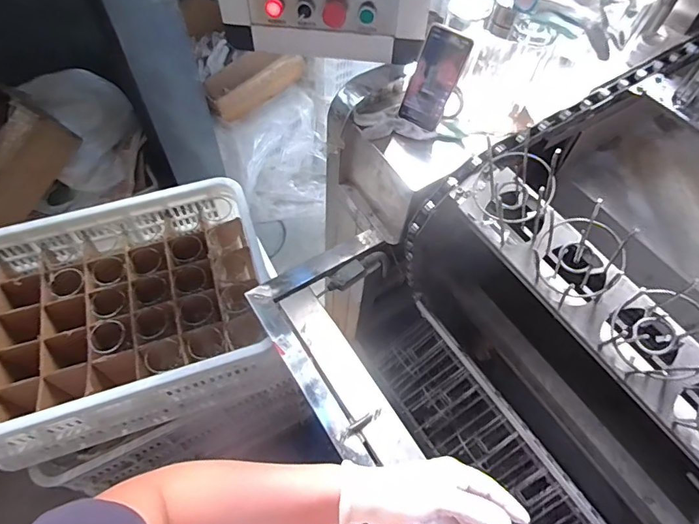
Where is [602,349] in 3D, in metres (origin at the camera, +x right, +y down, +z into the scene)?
(0.335, 0.116, 0.622)

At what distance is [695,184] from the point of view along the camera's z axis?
97.4cm

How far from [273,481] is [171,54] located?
1201 mm

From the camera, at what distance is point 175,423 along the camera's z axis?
1.025 metres

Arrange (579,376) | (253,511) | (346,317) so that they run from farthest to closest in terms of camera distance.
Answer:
1. (579,376)
2. (346,317)
3. (253,511)

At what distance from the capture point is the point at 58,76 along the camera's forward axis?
5.390 feet

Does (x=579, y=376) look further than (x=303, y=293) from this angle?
Yes

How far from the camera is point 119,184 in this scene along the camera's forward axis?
1.846 metres

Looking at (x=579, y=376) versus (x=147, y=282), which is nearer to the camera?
(x=147, y=282)

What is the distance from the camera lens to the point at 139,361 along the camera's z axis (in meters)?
0.828

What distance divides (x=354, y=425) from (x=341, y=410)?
0.032 meters

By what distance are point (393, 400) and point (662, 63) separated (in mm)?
881

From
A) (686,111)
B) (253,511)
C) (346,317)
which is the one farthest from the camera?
(346,317)

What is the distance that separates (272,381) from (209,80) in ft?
4.254

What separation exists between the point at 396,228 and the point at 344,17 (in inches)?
14.98

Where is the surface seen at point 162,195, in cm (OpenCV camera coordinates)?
(-41.6, -14.7, 99.7)

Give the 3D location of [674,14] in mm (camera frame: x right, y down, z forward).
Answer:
(716, -546, 1035)

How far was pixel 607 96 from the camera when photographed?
85.4cm

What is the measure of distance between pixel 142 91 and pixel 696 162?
1388 mm

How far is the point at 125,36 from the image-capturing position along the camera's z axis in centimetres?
113.8

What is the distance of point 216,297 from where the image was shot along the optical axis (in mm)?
910

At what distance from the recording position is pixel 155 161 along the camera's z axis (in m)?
1.812

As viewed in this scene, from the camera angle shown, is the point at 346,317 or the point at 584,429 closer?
the point at 584,429
